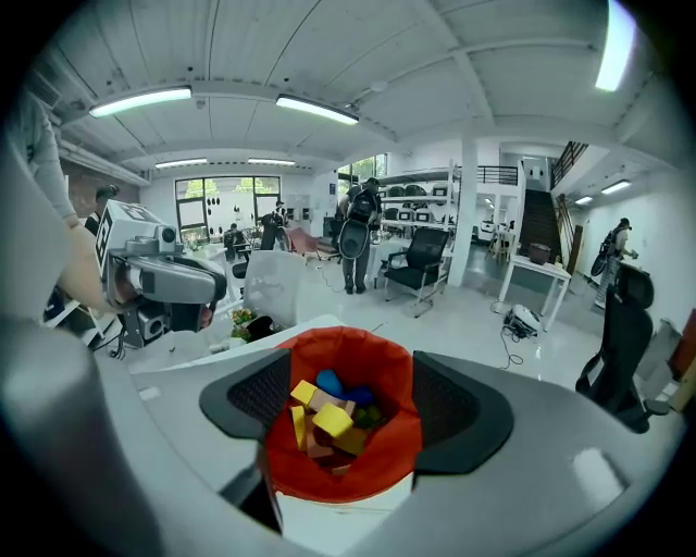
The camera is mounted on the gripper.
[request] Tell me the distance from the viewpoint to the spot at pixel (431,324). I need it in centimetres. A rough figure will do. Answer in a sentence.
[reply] Looking through the camera, the spot at pixel (431,324) is about 167 centimetres away.
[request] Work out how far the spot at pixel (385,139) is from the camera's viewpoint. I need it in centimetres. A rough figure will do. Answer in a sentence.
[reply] The range from the camera to the spot at pixel (385,139) is 275 centimetres.
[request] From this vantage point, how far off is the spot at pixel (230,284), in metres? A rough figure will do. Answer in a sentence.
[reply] From the lens, the spot at pixel (230,284) is about 1.70 metres away.
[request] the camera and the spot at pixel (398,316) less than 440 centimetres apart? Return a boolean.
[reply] true
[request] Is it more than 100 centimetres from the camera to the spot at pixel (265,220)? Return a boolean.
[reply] true
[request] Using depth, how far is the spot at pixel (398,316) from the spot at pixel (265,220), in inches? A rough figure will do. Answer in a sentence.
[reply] The real-world distance between the spot at pixel (398,316) and the spot at pixel (265,220) is approximately 83 inches.
